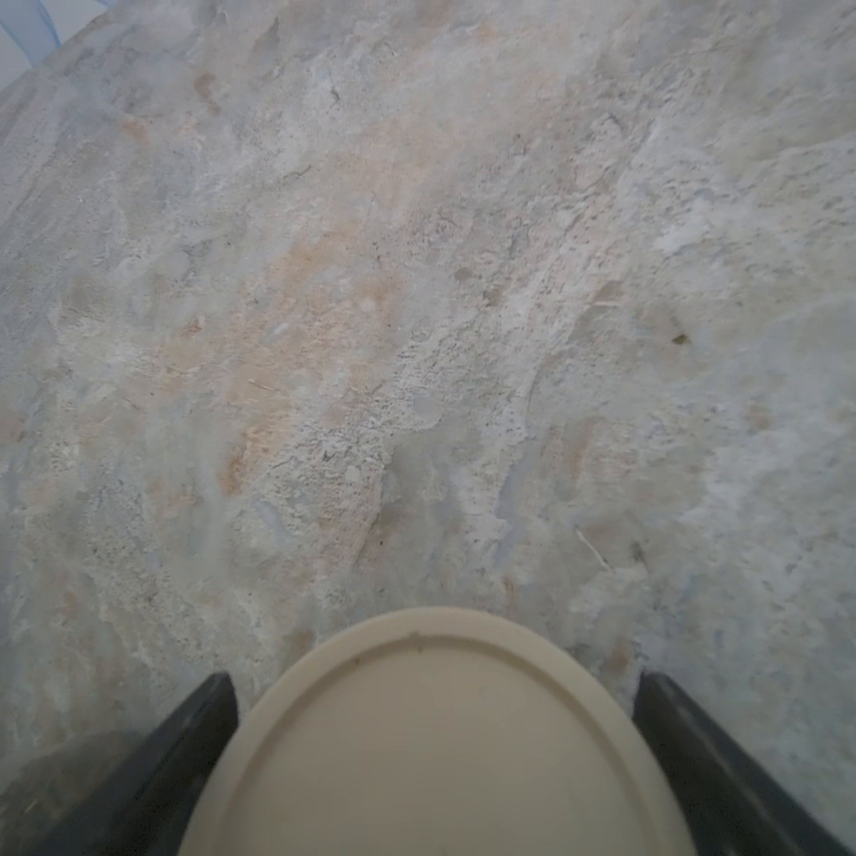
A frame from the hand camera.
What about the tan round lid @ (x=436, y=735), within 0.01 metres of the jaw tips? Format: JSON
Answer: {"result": false}
